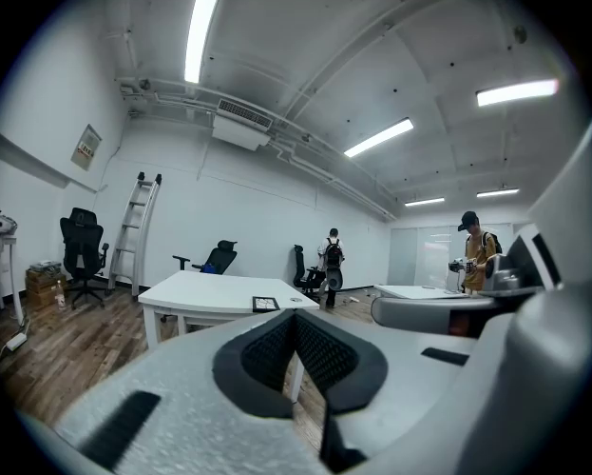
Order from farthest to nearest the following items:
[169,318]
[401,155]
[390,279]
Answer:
[390,279]
[401,155]
[169,318]

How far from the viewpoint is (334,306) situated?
112.14 inches

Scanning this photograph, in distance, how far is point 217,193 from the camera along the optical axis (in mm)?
2348

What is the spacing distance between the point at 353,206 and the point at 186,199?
4.353 m

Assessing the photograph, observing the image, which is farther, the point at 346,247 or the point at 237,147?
the point at 346,247

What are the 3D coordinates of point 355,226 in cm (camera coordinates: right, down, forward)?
(191.2, -36.6, 439.9)

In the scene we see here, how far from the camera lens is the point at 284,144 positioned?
2.463m

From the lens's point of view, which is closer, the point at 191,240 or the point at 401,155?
the point at 191,240

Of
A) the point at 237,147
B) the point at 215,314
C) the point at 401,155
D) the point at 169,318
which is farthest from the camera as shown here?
the point at 401,155

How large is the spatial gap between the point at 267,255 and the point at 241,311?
235.4 centimetres

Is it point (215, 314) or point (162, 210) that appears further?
point (162, 210)

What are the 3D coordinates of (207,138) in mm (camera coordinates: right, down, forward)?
(-1697, -1919, 2188)

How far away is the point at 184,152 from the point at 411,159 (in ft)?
17.360

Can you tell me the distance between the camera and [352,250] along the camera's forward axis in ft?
13.971

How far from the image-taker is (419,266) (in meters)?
4.134

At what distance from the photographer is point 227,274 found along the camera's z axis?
241.4 cm

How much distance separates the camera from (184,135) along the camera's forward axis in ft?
6.379

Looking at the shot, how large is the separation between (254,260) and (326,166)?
286.2 cm

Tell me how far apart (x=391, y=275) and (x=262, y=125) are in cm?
621.4

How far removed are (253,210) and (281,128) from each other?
1715mm

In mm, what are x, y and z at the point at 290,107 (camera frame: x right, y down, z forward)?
(-87, -2188, 1924)

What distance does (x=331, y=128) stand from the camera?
2597 millimetres

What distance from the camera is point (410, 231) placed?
4674 mm
